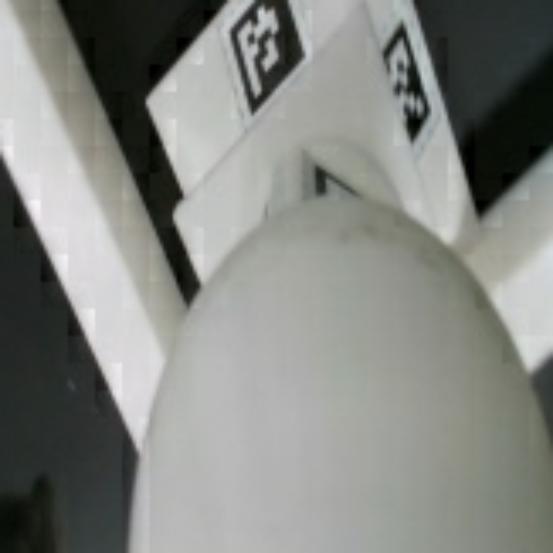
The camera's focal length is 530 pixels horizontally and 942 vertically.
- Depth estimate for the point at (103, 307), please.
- Around 17.8 cm.
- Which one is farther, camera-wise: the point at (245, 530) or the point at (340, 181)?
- The point at (340, 181), by depth.
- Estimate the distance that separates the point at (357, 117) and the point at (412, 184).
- It's about 1.7 cm.
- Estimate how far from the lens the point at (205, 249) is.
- Close to 13.6 cm.
